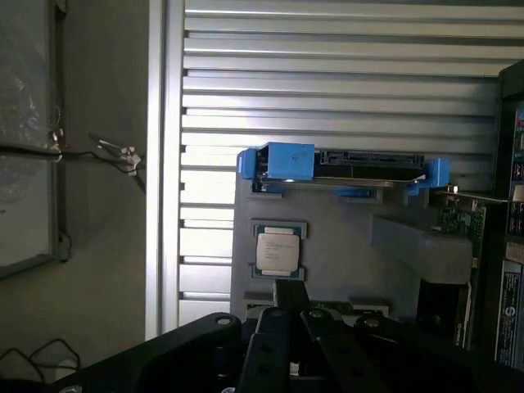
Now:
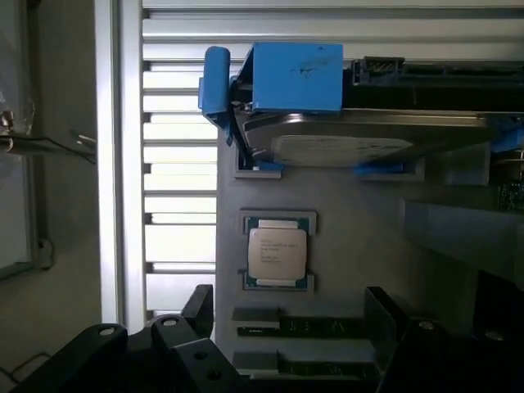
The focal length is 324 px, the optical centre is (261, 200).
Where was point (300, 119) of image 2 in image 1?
[292, 180]
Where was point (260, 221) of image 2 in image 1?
[266, 228]
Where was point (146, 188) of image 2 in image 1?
[181, 201]
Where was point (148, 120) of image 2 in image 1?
[184, 150]
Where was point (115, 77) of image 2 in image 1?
[161, 118]
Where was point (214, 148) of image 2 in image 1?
[234, 173]
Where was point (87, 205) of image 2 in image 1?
[103, 203]
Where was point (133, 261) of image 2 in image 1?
[170, 255]
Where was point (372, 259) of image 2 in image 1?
[347, 258]
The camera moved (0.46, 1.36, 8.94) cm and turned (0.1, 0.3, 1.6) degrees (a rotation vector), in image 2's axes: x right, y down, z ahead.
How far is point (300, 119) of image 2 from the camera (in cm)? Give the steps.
In image 1: (292, 180)
Lens distortion: small
Without the rotation = (292, 180) rotated by (-0.1, -0.3, -1.6) degrees = (290, 180)
Disparity in y = 180 - 119 = 61 px
Pixels from centre = 180 - 200 = -20 px
Depth = (focal length * move down - pixels from centre * move ahead) / disparity = (324 * 1.36 - (-20) * 8.94) / 61 = (440.64 - (-178.8)) / 61 = 619.44 / 61 = 10.2 cm
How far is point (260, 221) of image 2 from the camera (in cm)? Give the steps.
In image 1: (266, 228)
Lens distortion: small
Without the rotation = (266, 228) rotated by (-0.1, -0.3, -1.6) degrees = (265, 228)
Disparity in y = 228 - 221 = 7 px, too small to triangulate
Estimated depth: about 23.8 cm
